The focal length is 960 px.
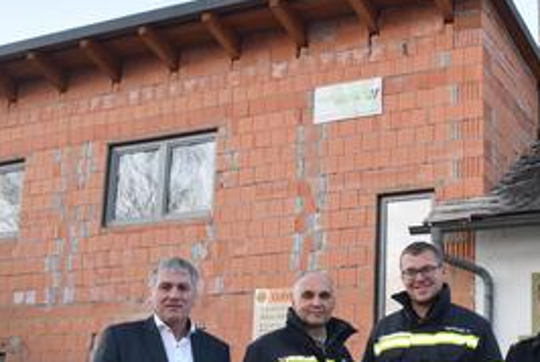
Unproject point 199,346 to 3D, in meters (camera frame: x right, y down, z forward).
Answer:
(-0.30, 0.72, 4.12)

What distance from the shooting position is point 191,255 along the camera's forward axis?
12440mm

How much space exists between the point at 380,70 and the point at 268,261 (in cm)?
273

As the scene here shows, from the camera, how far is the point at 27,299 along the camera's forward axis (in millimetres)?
13796

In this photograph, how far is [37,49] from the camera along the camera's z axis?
14071mm

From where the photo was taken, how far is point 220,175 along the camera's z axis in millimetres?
12558

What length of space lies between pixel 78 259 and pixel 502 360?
10.1m

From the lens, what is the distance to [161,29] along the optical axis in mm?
13208

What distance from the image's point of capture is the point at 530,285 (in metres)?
10.3

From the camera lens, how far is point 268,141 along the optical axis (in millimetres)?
12336

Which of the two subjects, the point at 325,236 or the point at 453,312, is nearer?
the point at 453,312

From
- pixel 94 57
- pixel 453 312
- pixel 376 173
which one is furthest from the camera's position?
pixel 94 57

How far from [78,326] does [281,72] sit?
14.5ft

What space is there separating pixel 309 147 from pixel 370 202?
1.16m

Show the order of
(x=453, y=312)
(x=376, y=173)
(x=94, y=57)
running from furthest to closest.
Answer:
(x=94, y=57), (x=376, y=173), (x=453, y=312)

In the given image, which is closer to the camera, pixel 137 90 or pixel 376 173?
pixel 376 173

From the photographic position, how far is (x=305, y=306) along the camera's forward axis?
159 inches

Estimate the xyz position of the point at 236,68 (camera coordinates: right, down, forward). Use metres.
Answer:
(-0.44, -1.50, 13.00)

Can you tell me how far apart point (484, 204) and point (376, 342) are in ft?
21.1

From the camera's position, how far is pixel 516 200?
10.3 meters

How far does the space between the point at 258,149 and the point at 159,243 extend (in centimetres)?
184

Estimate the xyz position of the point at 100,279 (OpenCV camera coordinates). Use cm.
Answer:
(-231, 135, 1315)

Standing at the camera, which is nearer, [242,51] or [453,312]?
[453,312]
